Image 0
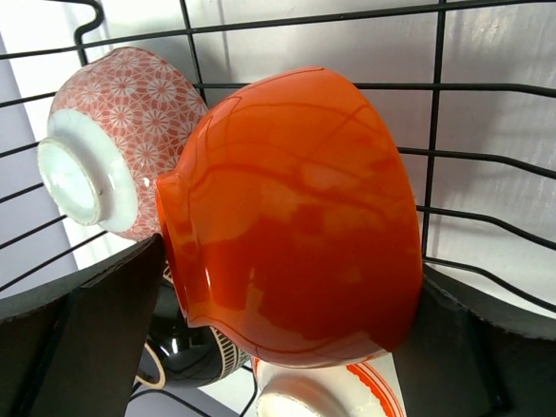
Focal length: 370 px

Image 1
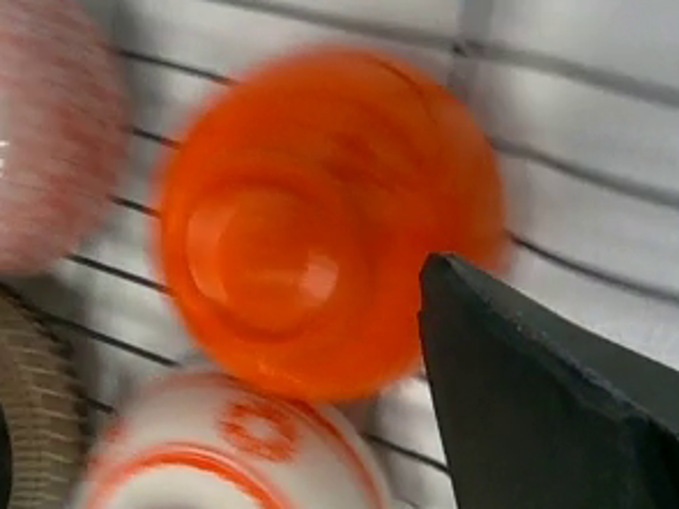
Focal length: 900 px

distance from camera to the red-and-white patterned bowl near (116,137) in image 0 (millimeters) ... 177
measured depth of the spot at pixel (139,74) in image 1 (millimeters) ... 329
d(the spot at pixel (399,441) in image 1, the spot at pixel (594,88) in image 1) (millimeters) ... 134
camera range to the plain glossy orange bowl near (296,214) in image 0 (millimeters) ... 92
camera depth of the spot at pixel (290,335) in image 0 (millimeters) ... 98
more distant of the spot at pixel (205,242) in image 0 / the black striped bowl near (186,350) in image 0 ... black striped bowl near (186,350) in image 0
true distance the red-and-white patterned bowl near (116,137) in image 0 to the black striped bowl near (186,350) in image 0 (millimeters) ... 131
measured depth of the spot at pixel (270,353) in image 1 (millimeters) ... 251
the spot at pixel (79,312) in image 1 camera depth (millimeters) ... 355
